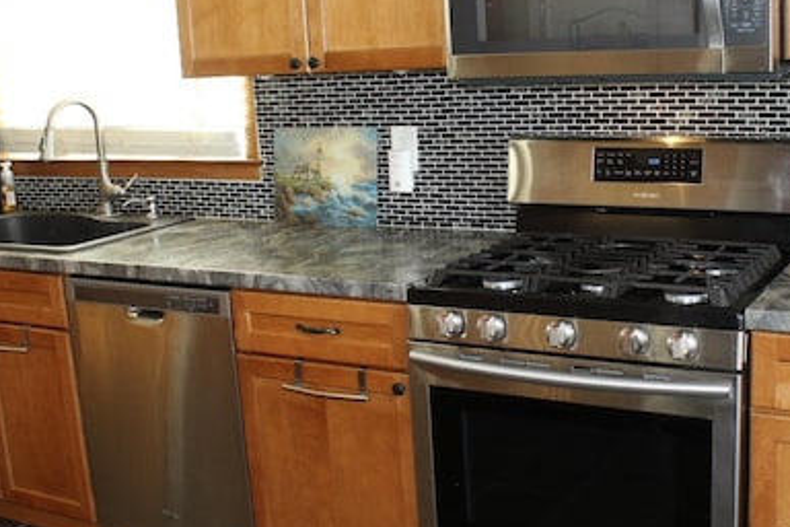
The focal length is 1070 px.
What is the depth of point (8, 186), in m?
3.869
